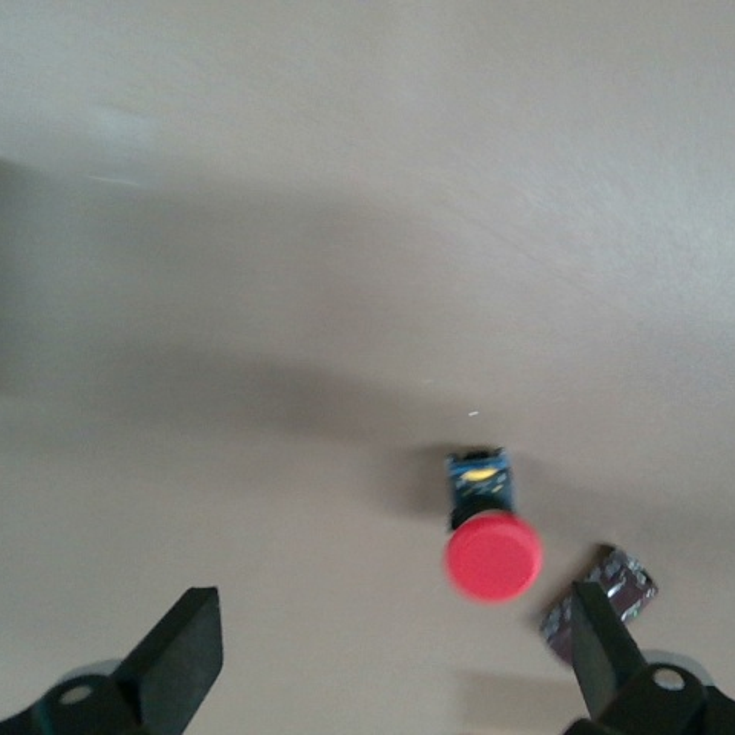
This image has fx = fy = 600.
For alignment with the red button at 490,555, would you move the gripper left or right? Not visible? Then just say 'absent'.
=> Right, as far as I can tell.
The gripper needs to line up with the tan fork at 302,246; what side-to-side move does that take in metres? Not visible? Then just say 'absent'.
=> absent
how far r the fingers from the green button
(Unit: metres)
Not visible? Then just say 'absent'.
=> absent
